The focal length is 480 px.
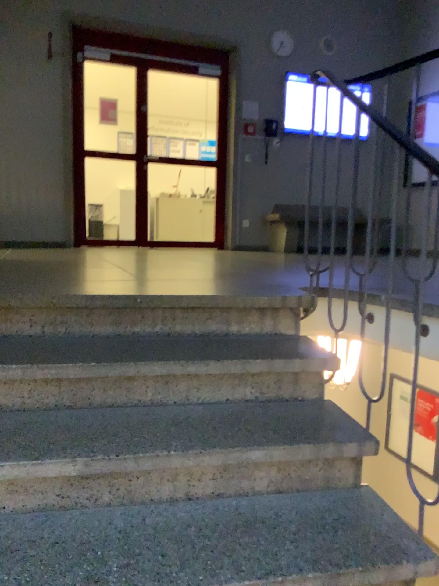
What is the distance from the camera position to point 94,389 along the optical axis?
1.59 m

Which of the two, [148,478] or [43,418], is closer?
[148,478]

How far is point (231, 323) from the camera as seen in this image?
1909 millimetres

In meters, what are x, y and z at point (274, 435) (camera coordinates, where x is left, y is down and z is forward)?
(-0.17, 0.44, 1.43)

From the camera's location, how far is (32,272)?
7.21 ft

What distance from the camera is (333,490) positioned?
144cm

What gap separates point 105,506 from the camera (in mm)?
1312

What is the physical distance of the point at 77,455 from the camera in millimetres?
1275

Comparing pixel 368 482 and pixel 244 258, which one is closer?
pixel 368 482

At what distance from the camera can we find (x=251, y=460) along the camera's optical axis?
136cm

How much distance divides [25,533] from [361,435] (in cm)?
97

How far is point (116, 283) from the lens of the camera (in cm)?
206

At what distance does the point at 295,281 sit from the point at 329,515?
1.14m

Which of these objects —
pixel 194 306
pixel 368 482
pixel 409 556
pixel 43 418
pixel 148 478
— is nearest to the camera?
pixel 409 556

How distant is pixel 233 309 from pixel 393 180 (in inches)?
31.2

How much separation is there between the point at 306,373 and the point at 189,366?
1.35ft

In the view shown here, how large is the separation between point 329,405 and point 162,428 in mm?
585

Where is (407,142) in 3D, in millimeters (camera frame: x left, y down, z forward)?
(-560, -429, 1422)

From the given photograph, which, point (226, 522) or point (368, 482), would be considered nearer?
point (226, 522)

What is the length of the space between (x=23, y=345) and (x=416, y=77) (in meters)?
1.73

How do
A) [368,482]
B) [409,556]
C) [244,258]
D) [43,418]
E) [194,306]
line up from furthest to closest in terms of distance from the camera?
1. [244,258]
2. [194,306]
3. [368,482]
4. [43,418]
5. [409,556]

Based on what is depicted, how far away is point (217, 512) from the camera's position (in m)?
1.30

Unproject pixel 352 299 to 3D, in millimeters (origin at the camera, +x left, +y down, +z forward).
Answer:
(-542, 54, 1941)
